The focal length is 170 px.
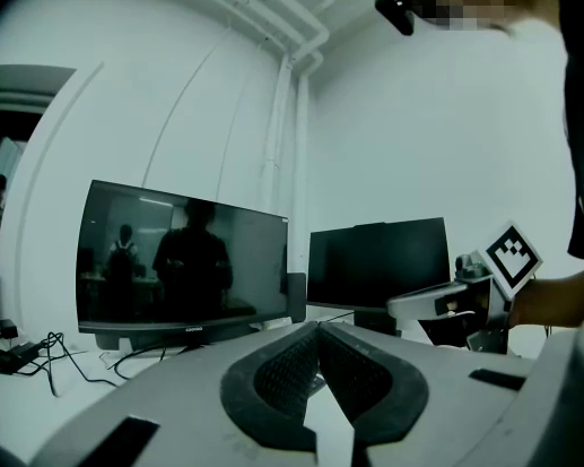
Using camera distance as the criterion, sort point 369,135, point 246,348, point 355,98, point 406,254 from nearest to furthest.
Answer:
point 246,348
point 406,254
point 369,135
point 355,98

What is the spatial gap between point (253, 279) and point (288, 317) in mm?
298

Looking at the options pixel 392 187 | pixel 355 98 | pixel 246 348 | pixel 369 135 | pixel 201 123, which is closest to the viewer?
pixel 246 348

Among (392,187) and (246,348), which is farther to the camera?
(392,187)

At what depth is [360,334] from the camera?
8.1 centimetres

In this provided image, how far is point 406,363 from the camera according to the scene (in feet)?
0.152

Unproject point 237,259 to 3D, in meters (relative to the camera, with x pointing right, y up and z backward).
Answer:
(-0.165, -0.077, -0.506)

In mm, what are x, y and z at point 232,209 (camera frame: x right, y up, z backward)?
(-186, 74, -520)

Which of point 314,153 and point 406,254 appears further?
point 314,153

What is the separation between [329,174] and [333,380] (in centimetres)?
120.7

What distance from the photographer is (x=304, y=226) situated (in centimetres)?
92.4

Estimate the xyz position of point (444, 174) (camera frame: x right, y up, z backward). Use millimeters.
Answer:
(744, 306, -631)

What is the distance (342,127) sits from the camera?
115.0 cm

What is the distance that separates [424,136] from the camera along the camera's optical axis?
28.23 inches

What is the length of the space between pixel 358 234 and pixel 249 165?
642mm

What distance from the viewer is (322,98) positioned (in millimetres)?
1394

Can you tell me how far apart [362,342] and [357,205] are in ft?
3.256

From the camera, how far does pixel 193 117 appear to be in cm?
68.5

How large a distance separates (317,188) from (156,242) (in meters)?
1.032

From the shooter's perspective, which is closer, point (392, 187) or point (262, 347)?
point (262, 347)

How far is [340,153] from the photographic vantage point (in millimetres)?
1121

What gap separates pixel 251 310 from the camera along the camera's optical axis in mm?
501

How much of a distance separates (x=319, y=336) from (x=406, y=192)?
940 millimetres
